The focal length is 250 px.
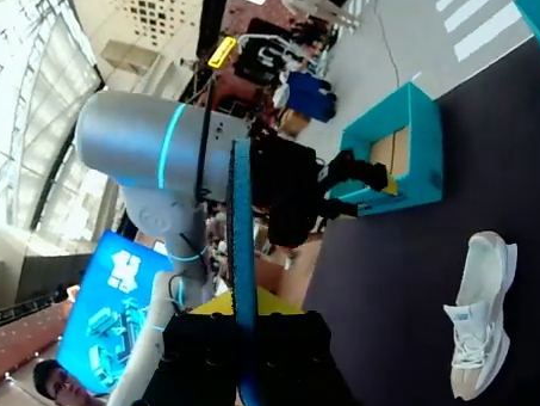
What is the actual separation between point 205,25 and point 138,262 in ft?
21.69

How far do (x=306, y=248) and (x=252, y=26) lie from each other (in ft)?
19.17

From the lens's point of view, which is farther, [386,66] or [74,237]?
[74,237]

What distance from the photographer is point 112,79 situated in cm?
507.0

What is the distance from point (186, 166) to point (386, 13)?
407.1 centimetres

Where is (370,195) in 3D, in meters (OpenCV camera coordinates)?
(0.272, -0.020, 0.645)

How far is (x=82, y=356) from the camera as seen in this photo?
0.95 m

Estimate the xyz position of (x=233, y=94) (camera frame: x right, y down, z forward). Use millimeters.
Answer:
(-1029, -3122, 6746)

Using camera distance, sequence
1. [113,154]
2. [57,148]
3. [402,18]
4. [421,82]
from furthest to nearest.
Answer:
1. [57,148]
2. [402,18]
3. [421,82]
4. [113,154]

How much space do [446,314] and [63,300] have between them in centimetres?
678.5

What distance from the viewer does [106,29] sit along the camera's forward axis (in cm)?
417.4

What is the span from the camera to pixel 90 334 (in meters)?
1.03

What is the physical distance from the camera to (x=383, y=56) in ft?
8.26

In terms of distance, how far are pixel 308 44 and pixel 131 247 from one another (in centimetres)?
571.6

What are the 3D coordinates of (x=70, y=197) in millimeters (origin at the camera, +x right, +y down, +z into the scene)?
(-4838, -97, 4735)

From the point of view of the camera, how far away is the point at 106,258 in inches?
50.12

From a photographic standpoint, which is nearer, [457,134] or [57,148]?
[457,134]

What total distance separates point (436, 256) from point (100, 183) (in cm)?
686.2

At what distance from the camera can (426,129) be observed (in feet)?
1.75

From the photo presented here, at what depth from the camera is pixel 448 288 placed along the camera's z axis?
409 mm

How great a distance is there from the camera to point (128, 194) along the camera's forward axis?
278mm

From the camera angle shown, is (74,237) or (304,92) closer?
(304,92)

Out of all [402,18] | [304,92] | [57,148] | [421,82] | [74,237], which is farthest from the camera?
[74,237]
